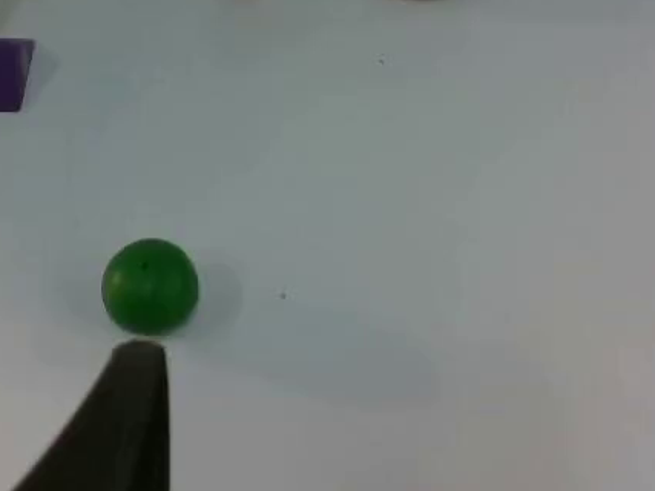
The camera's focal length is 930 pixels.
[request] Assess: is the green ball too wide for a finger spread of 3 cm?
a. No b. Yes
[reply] b.
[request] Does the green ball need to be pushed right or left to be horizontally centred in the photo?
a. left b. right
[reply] b.
